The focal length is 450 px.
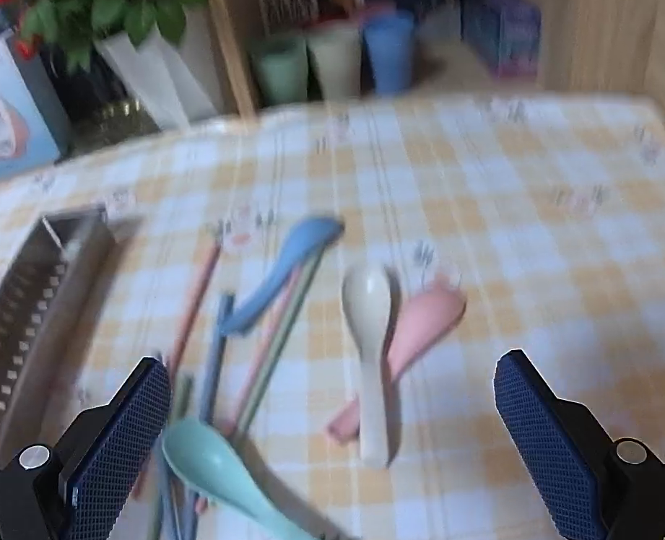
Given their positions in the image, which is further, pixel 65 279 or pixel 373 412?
pixel 65 279

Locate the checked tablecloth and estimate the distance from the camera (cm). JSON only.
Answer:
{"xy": [589, 271], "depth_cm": 32.1}

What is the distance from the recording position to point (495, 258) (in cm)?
34.5

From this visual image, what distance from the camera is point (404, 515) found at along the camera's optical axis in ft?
0.750

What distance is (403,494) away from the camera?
0.237m

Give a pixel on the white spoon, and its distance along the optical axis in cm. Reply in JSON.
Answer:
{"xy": [372, 345], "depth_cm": 29.5}

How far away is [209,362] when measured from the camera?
0.311 meters

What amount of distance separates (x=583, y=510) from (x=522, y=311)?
26.3cm

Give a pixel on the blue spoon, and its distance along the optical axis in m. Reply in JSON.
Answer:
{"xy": [286, 264], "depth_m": 0.357}

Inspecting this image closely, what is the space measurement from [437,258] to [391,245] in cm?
4.1

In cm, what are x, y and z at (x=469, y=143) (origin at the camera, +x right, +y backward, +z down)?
(14.9, -45.4, -13.6)

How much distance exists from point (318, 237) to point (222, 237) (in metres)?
0.098

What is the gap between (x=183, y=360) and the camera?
31.9 cm

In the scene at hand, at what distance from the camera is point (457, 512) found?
225mm

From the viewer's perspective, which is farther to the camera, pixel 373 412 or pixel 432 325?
pixel 432 325

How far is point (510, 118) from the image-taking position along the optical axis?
47.8 cm

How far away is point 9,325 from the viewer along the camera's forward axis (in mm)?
349

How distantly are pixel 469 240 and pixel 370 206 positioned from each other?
9.8 cm

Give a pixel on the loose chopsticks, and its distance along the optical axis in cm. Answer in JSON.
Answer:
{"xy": [212, 380], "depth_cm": 30.3}

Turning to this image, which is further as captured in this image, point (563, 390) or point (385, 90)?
point (385, 90)

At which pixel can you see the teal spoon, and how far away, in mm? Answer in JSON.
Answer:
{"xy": [264, 504], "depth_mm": 224}

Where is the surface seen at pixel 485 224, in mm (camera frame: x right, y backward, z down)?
(133, -372, -39)
